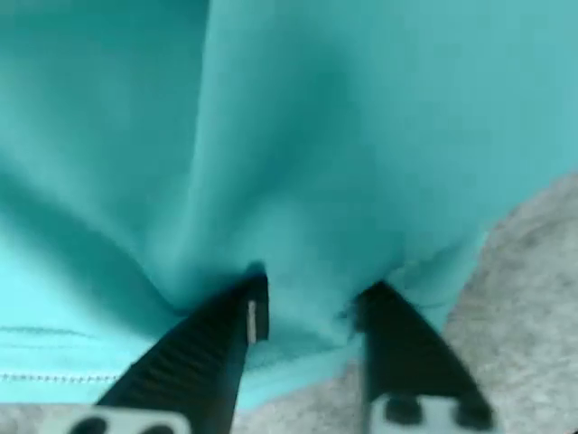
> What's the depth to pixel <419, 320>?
approximately 4.1in
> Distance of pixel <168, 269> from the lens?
approximately 4.5in
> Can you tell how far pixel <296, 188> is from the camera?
approximately 4.2in
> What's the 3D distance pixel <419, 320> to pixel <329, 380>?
approximately 2.4in
